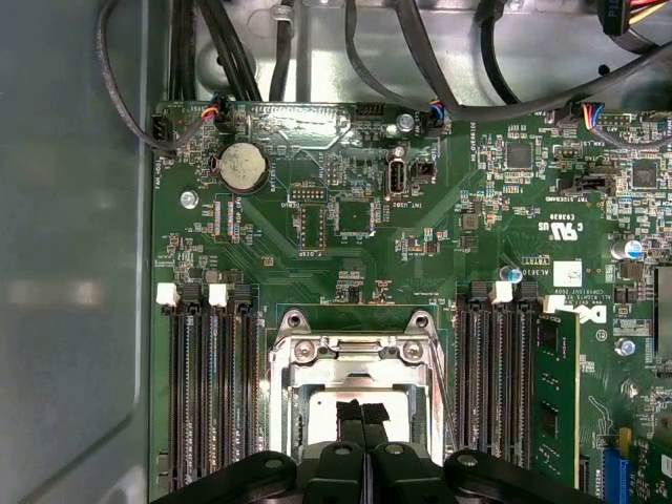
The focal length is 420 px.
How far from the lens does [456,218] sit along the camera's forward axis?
0.606 feet

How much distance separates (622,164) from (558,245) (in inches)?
1.88

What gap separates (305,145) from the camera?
0.183 meters

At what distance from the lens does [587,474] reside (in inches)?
6.96

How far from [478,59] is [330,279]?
12.8cm

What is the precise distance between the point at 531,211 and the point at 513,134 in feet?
0.117

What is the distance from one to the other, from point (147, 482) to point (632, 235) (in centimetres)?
24.2

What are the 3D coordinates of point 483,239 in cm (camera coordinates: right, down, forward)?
(6.6, -0.8, 18.5)

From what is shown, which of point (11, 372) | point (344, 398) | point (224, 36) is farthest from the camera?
point (224, 36)

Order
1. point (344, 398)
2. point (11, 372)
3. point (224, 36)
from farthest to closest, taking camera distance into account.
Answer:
point (224, 36)
point (344, 398)
point (11, 372)

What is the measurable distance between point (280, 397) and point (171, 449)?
0.052m

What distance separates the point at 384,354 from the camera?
178 millimetres

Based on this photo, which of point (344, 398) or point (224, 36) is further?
point (224, 36)

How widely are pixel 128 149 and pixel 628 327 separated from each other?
0.229m

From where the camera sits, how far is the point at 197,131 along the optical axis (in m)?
0.182

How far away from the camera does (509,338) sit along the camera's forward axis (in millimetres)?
181

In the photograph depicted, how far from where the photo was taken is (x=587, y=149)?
18.7 centimetres

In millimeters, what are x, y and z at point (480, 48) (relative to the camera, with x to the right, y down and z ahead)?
(70, -101, 198)

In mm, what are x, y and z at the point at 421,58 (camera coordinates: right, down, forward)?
(28, -66, 136)

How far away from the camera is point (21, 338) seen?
0.107 m

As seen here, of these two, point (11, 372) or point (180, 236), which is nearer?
point (11, 372)

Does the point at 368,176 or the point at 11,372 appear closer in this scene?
the point at 11,372

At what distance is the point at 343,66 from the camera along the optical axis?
0.199 meters
